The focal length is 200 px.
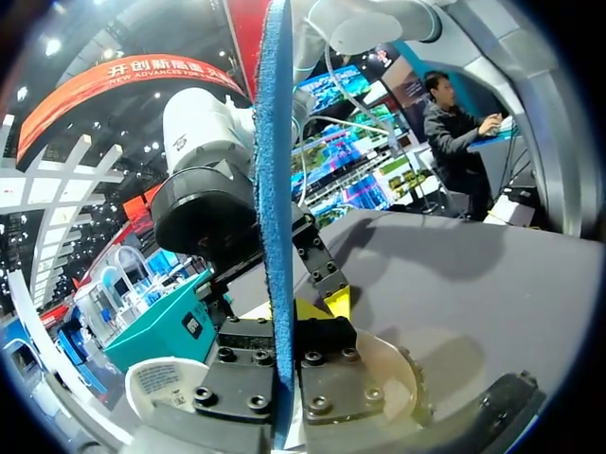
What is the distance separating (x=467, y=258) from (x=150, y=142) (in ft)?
21.823

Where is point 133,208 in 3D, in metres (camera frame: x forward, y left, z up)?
(4.868, 5.199, 0.570)

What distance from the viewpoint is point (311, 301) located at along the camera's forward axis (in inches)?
15.22

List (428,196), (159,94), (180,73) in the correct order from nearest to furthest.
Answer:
(428,196) < (180,73) < (159,94)

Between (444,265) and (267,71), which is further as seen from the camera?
(444,265)

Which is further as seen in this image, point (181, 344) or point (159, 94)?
point (159, 94)

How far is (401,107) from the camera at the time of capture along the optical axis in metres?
3.988

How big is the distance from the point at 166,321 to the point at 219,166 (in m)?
0.348

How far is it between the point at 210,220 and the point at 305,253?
7.4 centimetres

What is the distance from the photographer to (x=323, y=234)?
809mm

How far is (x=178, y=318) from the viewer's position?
0.352m

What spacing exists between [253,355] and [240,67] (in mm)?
5938

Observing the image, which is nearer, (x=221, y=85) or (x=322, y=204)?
(x=322, y=204)

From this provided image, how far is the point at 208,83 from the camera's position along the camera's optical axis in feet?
11.735

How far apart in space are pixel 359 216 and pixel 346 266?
36.1 centimetres

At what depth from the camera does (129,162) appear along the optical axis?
172.12 inches

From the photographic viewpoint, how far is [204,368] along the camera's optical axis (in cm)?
10.1

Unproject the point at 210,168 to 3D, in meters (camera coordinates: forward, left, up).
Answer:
(0.125, 0.058, 0.039)

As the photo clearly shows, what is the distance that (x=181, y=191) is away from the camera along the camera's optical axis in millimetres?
106

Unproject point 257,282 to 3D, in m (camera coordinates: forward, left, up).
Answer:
(0.700, 0.142, -0.204)

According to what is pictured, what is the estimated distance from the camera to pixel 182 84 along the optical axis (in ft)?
10.383

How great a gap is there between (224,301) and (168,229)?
0.326 ft

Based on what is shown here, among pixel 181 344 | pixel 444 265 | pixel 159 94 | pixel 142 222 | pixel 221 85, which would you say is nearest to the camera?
pixel 444 265
